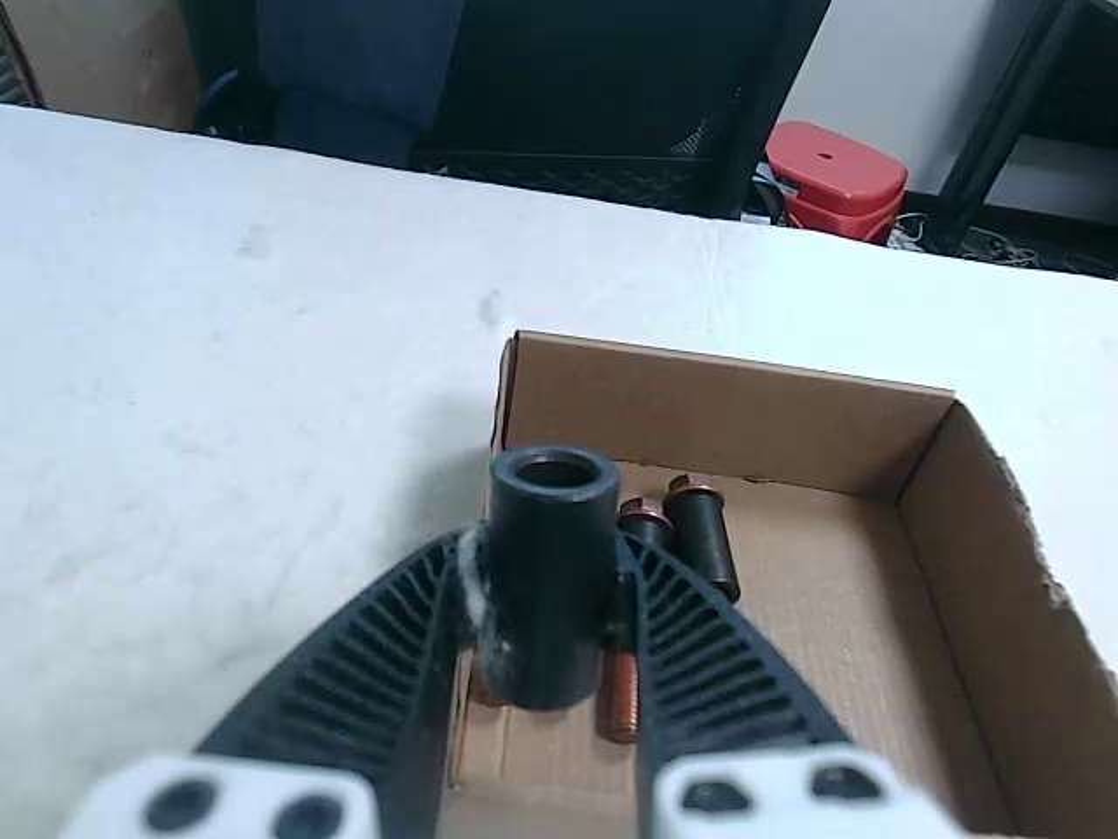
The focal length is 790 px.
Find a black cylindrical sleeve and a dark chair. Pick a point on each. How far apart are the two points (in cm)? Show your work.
Black cylindrical sleeve: pixel (554, 526), depth ≈ 11.3 cm
Dark chair: pixel (526, 72), depth ≈ 59.5 cm
Offset across the image ≈ 27.9 cm
Depth offset = 59.5 - 11.3 = 48.2 cm
Straight-line distance = √(offset across the image² + depth offset²) = √(27.9² + 48.2²) = 55.7 cm
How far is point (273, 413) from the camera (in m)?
0.29
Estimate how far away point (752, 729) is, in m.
0.09
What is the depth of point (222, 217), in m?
0.38
